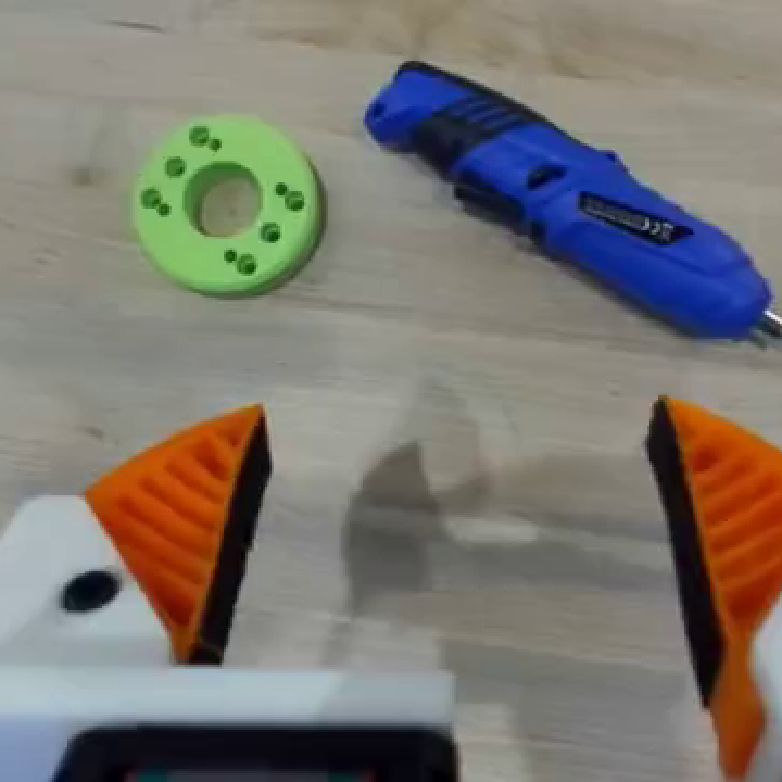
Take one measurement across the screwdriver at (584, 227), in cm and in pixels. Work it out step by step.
Real span ≈ 5.1 cm
Edges: (565, 262), (621, 163)
Span in the image = √((621 − 565)² + (262 − 163)²) = 114 px
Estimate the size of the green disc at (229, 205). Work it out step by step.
Real span ≈ 9.1 cm
Edges: (133, 205), (322, 205)
Span in the image = 322 − 133 = 189 px
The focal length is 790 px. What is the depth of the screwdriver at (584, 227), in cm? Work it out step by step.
Depth = focal length × real span ÷ span in the image = 790 × 5.1 ÷ 114 = 35.3 cm
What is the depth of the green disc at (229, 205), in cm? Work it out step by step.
Depth = focal length × real span ÷ span in the image = 790 × 9.1 ÷ 189 = 38.0 cm
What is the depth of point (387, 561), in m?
0.376
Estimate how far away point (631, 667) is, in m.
0.367
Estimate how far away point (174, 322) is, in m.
0.393
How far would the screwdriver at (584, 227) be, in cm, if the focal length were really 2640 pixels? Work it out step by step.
Depth = focal length × real span ÷ span in the image = 2640 × 5.1 ÷ 114 = 118.1 cm
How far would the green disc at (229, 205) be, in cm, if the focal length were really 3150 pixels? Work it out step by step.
Depth = focal length × real span ÷ span in the image = 3150 × 9.1 ÷ 189 = 151.7 cm
